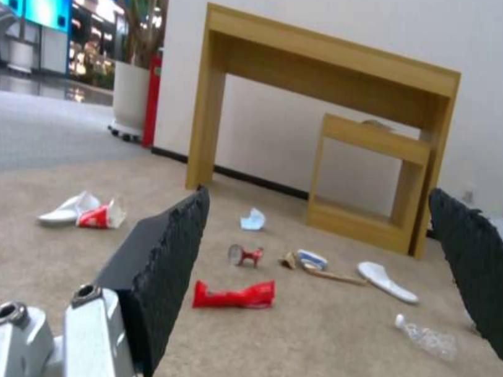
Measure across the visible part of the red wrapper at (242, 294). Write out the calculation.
Real span ≈ 21.7 cm
Edge pixels: (193, 294), (274, 294)
Apparent span = 274 - 193 = 81 px
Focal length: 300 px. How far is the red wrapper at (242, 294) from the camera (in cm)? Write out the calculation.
Distance from the camera = focal length · real span / apparent span = 300 · 21.7 / 81 = 80.4 cm
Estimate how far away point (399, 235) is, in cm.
164.4
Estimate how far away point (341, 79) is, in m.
1.865
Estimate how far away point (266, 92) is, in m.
2.239
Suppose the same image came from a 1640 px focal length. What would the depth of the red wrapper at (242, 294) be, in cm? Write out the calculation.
Distance from the camera = focal length · real span / apparent span = 1640 · 21.7 / 81 = 439.4 cm
